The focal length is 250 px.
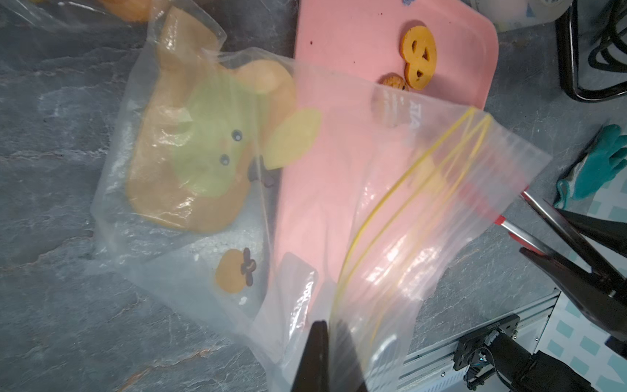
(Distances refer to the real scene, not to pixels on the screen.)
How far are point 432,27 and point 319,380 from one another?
0.875ft

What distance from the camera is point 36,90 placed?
139mm

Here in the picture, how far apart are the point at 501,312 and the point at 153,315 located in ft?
1.965

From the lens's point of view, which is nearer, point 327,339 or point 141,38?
point 327,339

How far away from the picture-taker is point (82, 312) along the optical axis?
17.8 centimetres

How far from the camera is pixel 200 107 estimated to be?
16.6cm

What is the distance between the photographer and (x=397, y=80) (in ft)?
0.709

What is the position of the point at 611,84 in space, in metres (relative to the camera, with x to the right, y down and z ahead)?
(0.515, -0.180, 0.394)

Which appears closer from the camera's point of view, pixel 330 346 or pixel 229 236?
pixel 330 346

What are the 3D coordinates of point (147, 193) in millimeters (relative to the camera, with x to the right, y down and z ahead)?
(-109, -1, 170)

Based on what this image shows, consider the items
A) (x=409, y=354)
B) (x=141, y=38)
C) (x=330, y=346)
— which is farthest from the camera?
(x=409, y=354)

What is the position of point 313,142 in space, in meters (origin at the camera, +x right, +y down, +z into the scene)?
(0.001, -0.042, 0.206)

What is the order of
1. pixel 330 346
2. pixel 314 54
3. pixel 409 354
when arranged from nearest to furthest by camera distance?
pixel 330 346
pixel 314 54
pixel 409 354

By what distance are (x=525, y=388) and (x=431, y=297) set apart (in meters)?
0.245

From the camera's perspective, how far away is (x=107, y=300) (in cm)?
18.3

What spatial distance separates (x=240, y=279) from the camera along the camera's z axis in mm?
218

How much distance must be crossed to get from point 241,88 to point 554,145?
0.490 metres

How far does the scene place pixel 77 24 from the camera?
13.7cm

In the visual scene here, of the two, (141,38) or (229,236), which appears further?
(229,236)

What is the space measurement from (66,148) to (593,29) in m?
0.603

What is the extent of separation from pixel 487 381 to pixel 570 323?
0.882 ft

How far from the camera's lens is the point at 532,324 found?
0.582 metres

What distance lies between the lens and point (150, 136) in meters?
0.161
